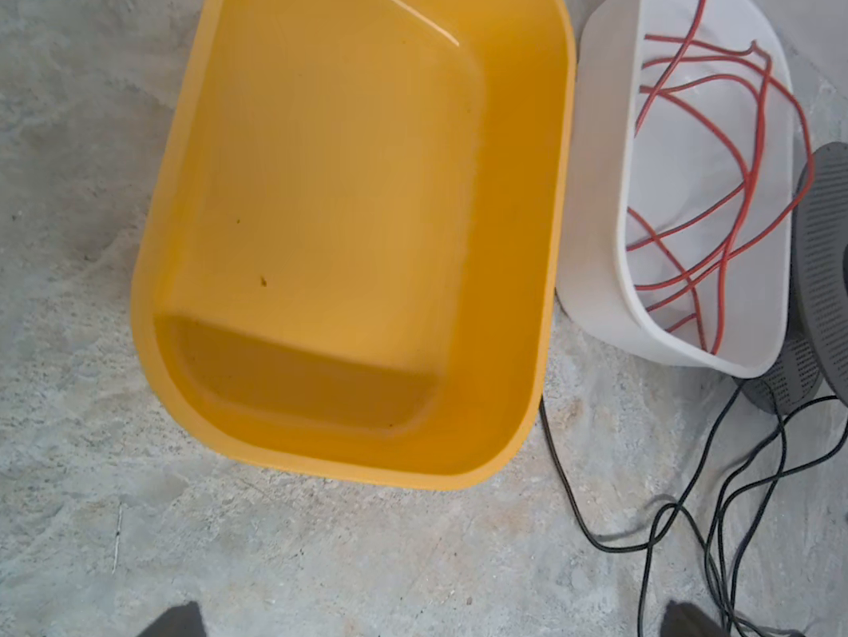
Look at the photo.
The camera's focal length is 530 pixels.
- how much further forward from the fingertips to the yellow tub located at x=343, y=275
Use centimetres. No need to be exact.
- 18 cm
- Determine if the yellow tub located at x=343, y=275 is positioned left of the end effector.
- yep
